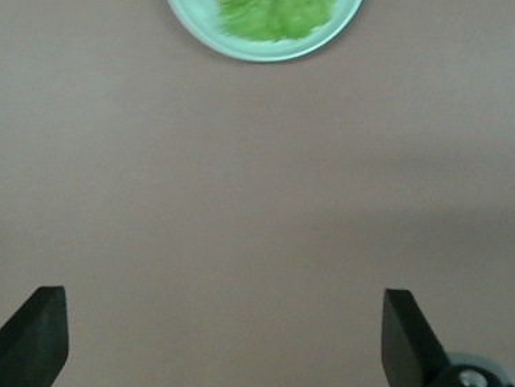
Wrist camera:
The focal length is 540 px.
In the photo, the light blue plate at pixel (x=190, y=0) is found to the left of the gripper.
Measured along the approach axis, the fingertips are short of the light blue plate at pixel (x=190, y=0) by 368mm.
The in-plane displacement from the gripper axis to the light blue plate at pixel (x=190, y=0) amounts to 55mm left and 144mm up.
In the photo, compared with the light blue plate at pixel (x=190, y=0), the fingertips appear lower.
